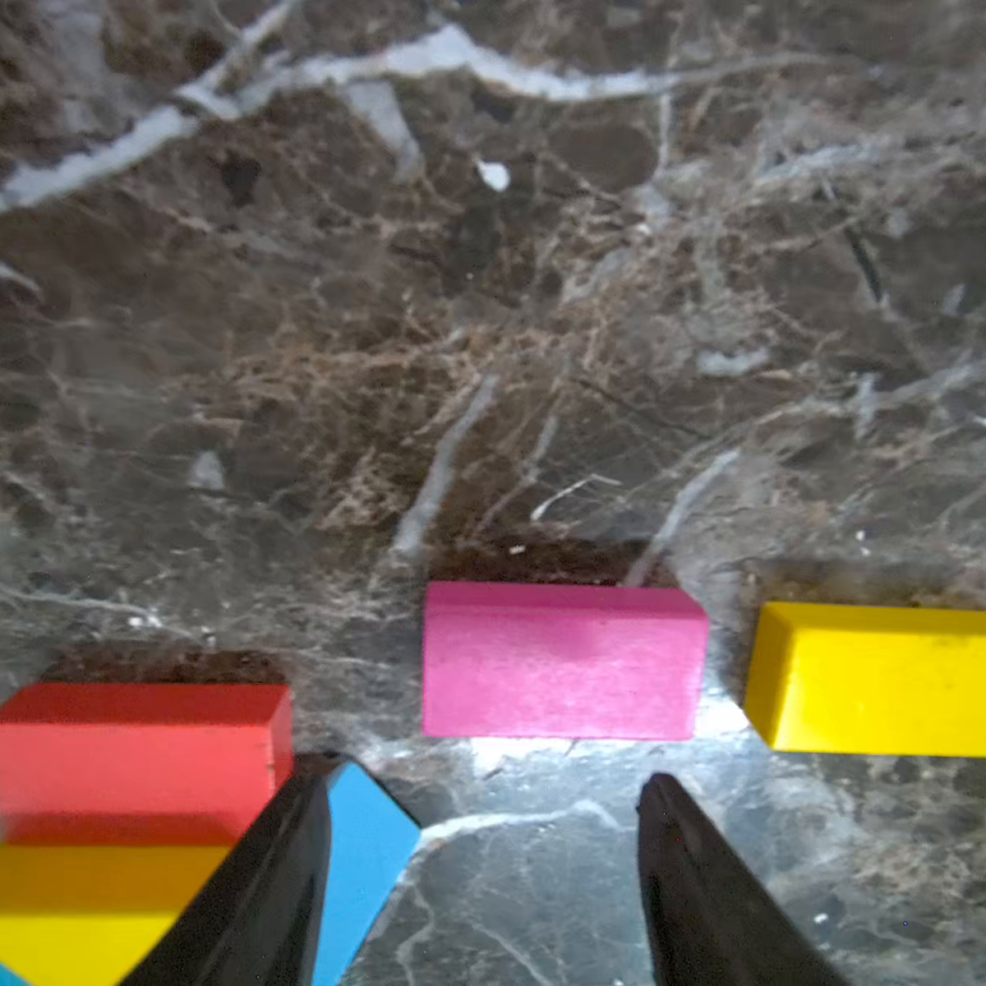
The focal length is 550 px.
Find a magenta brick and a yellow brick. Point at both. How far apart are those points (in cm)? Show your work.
Magenta brick: at (575, 662), depth ≈ 11.6 cm
Yellow brick: at (865, 679), depth ≈ 12.1 cm
Offset in the image plane ≈ 6.5 cm
Depth offset = 12.1 - 11.6 = 0.5 cm
Distance = sqrt(offset in the image plane^2 + depth offset^2) = sqrt(6.5^2 + 0.5^2) = 6.5 cm
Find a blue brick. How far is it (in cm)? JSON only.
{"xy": [372, 827], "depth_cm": 13.3}
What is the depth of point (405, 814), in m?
0.14
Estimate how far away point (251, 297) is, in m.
0.11
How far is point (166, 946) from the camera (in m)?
0.06
